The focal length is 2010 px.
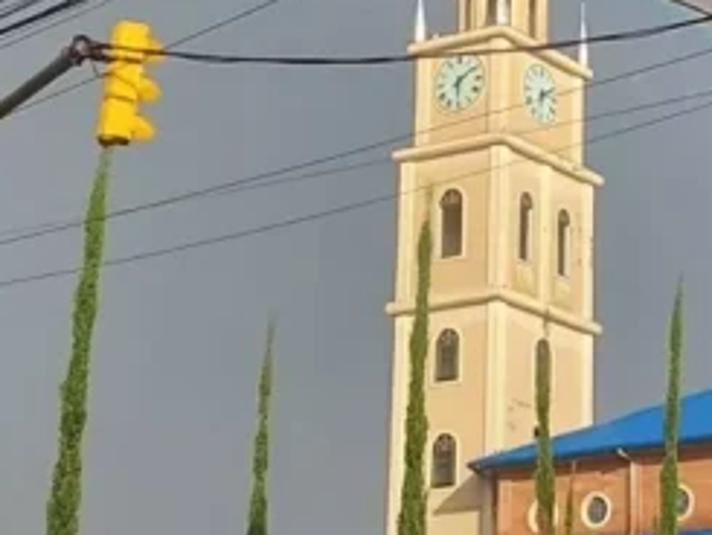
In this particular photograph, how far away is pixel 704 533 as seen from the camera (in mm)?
52567

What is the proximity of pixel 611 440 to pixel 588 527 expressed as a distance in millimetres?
2534

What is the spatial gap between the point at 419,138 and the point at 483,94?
301 cm

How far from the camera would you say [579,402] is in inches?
2952

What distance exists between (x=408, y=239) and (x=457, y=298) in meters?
3.91

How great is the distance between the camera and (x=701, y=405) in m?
57.0

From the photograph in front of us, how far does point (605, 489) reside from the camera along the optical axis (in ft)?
184

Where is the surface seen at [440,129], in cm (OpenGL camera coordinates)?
(320, 524, -7645)

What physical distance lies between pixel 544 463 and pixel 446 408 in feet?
71.0

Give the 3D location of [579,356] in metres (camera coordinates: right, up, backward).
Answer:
(8.40, -3.35, -75.39)

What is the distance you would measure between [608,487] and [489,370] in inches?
560

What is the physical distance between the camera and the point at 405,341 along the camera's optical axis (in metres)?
73.4

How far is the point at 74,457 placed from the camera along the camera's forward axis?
47995mm

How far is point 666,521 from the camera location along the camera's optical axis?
45664 millimetres

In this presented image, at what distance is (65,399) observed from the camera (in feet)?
159

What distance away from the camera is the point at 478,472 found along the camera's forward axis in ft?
199

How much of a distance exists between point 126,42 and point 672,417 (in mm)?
33745

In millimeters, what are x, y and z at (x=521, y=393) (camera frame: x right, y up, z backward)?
(5833, -4471, -70873)
